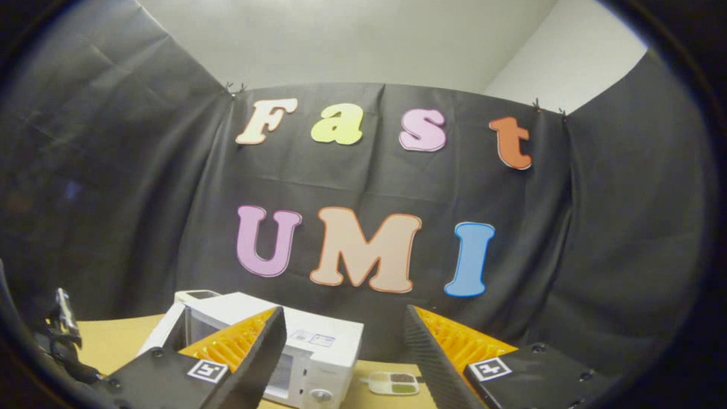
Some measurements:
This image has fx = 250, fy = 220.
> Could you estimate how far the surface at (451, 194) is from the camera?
0.888 m
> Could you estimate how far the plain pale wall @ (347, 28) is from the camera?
1.578 m
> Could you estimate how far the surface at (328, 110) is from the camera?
1.055 m
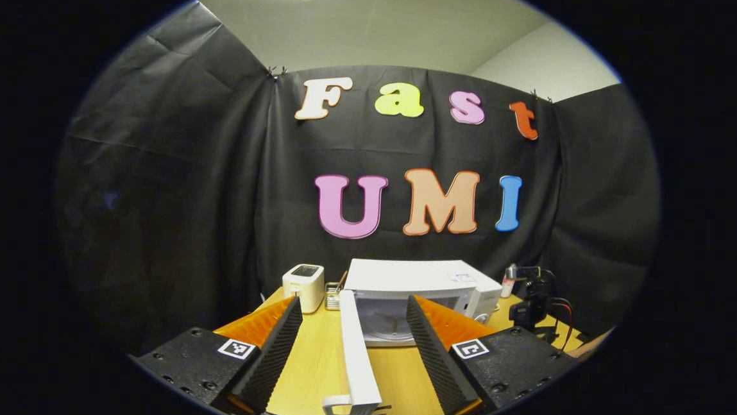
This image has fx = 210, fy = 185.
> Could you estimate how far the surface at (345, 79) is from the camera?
0.853 m
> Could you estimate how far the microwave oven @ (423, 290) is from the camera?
0.393 m
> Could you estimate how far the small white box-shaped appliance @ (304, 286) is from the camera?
0.575 m
